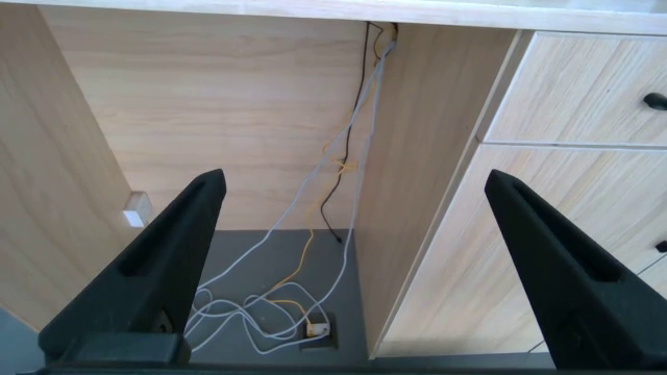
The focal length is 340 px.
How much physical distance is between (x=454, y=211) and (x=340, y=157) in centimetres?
59.4

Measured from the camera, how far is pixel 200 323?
105.4cm

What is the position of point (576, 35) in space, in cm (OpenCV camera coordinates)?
(21.3, -14.0, 30.7)

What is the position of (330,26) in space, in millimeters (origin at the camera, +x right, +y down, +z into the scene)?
(-6, -378, 780)

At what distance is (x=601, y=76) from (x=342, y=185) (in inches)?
32.38

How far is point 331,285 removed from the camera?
114.0 centimetres

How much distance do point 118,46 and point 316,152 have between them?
0.542 meters

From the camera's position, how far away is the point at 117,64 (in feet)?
2.685

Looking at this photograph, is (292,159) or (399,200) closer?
(399,200)

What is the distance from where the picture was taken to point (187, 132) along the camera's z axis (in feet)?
3.157

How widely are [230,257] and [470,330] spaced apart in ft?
2.544

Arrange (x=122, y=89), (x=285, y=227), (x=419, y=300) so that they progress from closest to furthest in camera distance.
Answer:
(x=419, y=300) → (x=122, y=89) → (x=285, y=227)

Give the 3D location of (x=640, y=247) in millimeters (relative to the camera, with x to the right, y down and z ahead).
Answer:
(491, 83, 562)

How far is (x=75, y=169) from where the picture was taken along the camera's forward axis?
32.77 inches

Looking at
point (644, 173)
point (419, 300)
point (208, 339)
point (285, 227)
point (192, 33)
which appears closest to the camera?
point (644, 173)

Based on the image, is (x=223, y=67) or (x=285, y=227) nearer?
(x=223, y=67)

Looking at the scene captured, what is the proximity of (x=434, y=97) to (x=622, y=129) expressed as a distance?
0.752 feet

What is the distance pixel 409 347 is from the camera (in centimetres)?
86.7

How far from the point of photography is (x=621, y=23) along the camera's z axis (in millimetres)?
301

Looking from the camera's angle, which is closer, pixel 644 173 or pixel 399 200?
pixel 644 173

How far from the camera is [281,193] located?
1144mm

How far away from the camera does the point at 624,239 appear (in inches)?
21.33

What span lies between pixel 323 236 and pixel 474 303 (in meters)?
0.646
